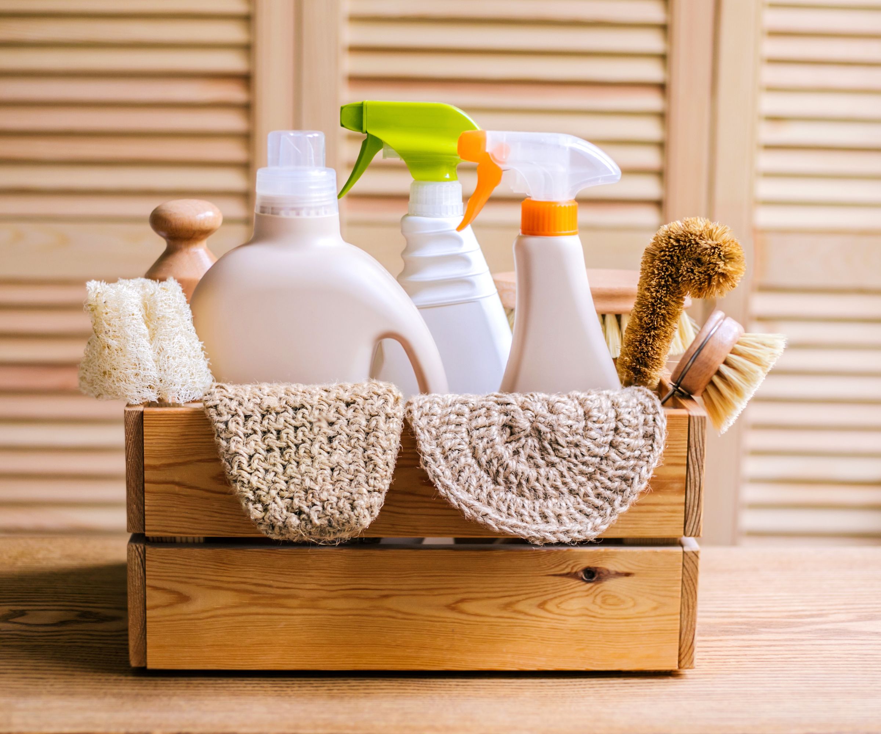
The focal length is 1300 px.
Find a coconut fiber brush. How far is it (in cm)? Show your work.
Pixel: (669, 289)
Edge pixels: (621, 381), (714, 224)
Apparent size = sqrt((714 - 621)^2 + (381 - 224)^2) = 182 px
Real size ≈ 10.9 cm
Depth = focal length * real size / apparent size = 1300 * 10.9 / 182 = 77.9 cm
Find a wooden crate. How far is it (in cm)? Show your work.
Pixel: (398, 581)
Edge pixels: (130, 559), (693, 586)
Apparent size = sqrt((693 - 130)^2 + (586 - 559)^2) = 564 px
Real size ≈ 34.0 cm
Depth = focal length * real size / apparent size = 1300 * 34.0 / 564 = 78.4 cm
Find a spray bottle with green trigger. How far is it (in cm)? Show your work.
Pixel: (437, 246)
Edge pixels: (400, 103), (471, 391)
Apparent size = sqrt((471 - 400)^2 + (391 - 103)^2) = 297 px
Real size ≈ 18.7 cm
Depth = focal length * real size / apparent size = 1300 * 18.7 / 297 = 81.9 cm
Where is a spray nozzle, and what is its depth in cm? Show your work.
Pixel: (533, 166)
Edge pixels: (459, 155), (619, 169)
Apparent size = sqrt((619 - 459)^2 + (169 - 155)^2) = 161 px
Real size ≈ 9.6 cm
Depth = focal length * real size / apparent size = 1300 * 9.6 / 161 = 77.5 cm
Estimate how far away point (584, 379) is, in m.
0.78
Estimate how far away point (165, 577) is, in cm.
77.6
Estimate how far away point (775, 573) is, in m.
0.99
